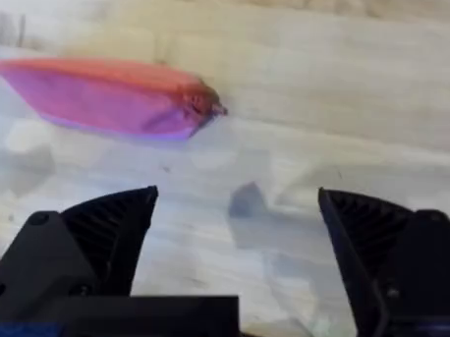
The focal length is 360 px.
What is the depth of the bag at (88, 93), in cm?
39.0
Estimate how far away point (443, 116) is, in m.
0.386
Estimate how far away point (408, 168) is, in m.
0.389
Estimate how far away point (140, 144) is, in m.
0.439
